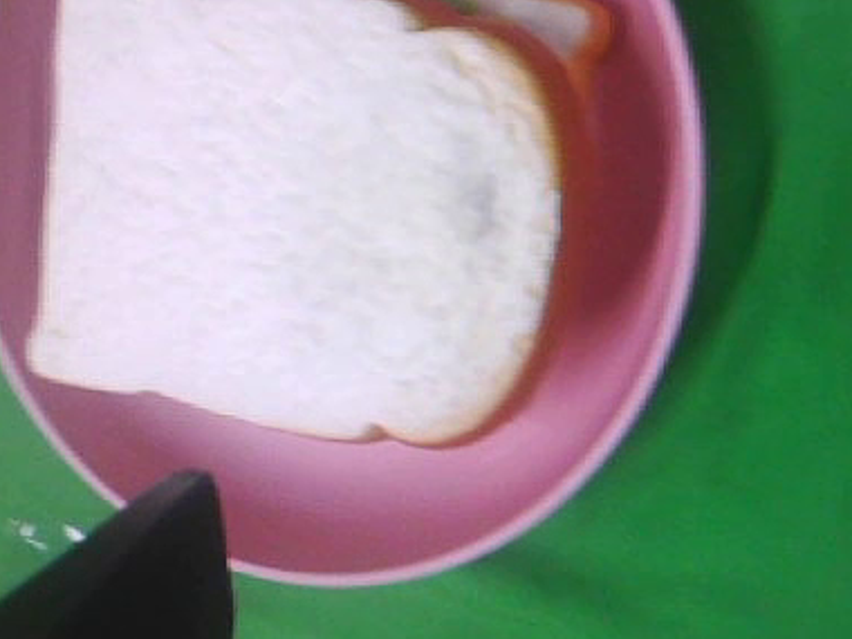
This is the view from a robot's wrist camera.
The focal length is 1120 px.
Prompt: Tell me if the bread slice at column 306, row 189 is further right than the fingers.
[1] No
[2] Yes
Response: [1] No

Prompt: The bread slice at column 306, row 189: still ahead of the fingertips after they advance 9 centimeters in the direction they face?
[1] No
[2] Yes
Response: [2] Yes

